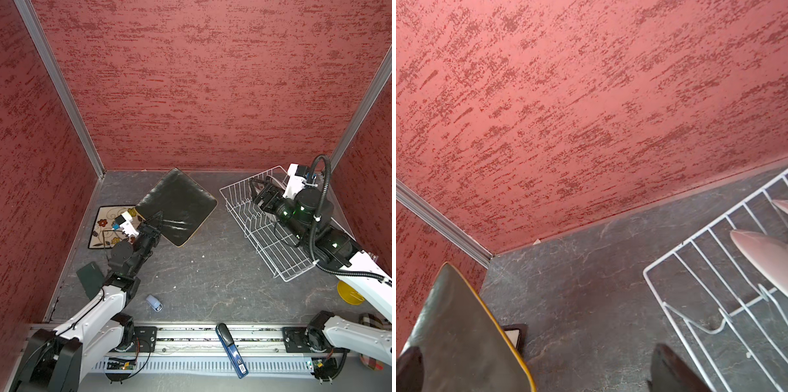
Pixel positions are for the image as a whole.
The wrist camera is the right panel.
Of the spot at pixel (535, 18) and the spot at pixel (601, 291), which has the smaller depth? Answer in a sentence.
That's the spot at pixel (535, 18).
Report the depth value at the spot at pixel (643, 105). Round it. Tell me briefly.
Somewhere near 52 centimetres.
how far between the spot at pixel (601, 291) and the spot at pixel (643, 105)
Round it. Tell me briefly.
Around 34 centimetres, point to point.
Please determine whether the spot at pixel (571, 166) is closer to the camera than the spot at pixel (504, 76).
no
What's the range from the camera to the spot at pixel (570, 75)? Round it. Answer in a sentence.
I'd say 49 centimetres.
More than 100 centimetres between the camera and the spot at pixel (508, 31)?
no
